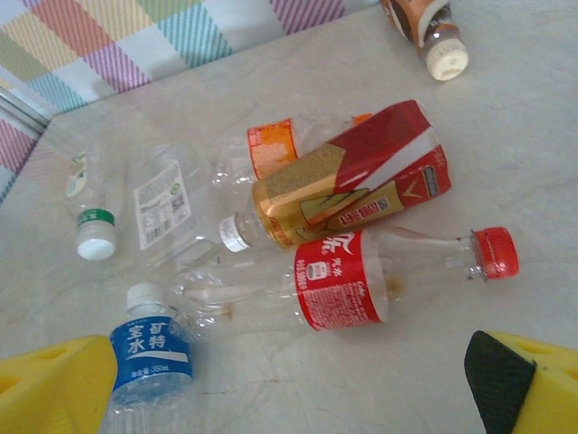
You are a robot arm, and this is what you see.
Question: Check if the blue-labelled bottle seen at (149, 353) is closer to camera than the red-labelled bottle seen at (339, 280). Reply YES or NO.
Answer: NO.

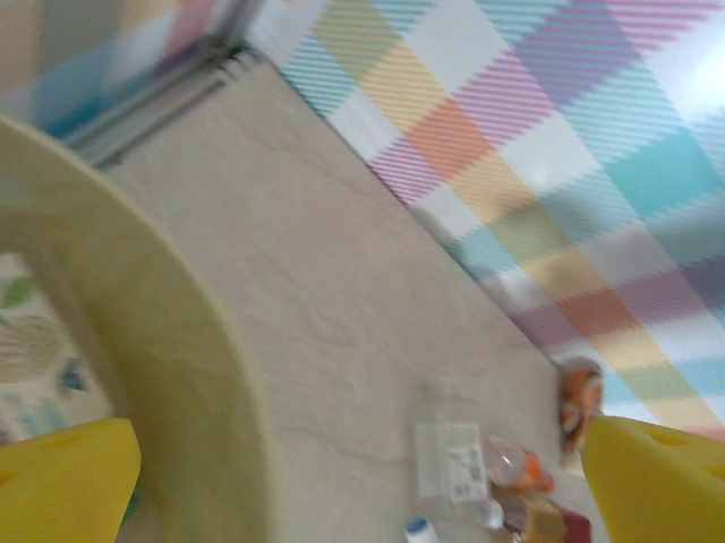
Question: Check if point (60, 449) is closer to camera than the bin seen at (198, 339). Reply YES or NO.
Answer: YES.

